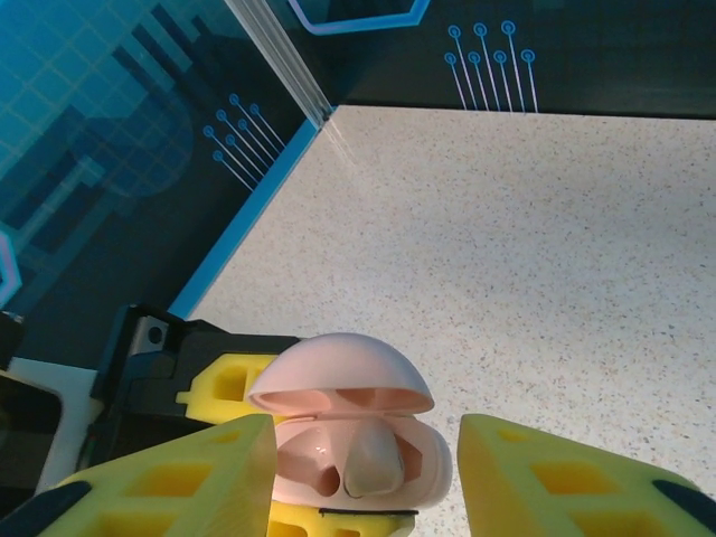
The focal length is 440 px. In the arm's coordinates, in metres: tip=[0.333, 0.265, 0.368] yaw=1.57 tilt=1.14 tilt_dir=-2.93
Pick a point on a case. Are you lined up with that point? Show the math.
Case: pixel (352, 432)
Spot straight below the gripper: (385, 447)
Offset right in the picture ≈ -0.010 m
Offset up in the picture ≈ 0.005 m
Picture right, in the arm's axes = (cos(yaw), sin(yaw)) = (cos(1.57), sin(1.57)) = (0.001, 1.000)
Picture up, in the arm's axes = (-sin(yaw), cos(yaw)) = (-1.000, 0.001)
Move = offset right × picture right + offset up × picture up = -0.010 × (0.001, 1.000) + 0.005 × (-1.000, 0.001) = (-0.005, -0.010) m
Target = tip + move = (0.333, 0.265) + (-0.005, -0.010) = (0.328, 0.255) m
Length of the move = √((-0.005)² + (-0.010)²) = 0.011 m
Lined up (within 0.02 m)? 0.011 < 0.02, so yes
